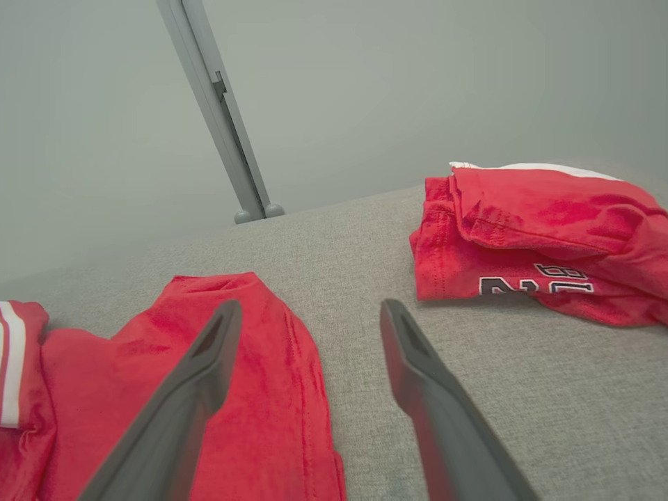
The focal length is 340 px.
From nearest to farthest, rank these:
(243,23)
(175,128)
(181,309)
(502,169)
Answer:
(181,309) → (502,169) → (243,23) → (175,128)

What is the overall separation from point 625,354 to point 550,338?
0.115 ft

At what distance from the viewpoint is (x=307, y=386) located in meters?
0.189

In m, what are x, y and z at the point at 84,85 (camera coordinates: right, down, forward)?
(-0.454, -0.302, 0.599)

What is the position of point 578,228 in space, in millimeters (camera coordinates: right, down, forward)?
(135, -12, 202)

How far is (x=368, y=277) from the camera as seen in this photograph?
0.275m

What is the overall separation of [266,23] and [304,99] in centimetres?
12.9

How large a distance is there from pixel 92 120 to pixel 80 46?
12.4cm

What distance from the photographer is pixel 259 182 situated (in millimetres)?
724

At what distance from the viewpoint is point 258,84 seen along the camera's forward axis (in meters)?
0.621

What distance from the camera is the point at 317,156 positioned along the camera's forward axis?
69.7cm

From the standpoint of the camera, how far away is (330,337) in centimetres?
22.9

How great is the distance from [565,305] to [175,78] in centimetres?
67.0

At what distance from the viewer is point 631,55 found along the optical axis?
0.620 metres

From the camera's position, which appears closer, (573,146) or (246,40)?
(246,40)

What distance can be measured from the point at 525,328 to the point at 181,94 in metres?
0.659

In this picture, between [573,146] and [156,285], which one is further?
[573,146]

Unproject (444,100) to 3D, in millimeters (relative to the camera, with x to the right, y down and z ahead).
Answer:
(194, -266, 650)

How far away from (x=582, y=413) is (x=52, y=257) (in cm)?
103.7

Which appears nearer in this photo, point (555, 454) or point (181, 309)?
point (555, 454)

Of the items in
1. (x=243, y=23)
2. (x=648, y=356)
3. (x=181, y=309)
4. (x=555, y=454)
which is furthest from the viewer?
(x=243, y=23)

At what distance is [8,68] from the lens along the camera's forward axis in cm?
57.3

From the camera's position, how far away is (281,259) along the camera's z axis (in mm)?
324
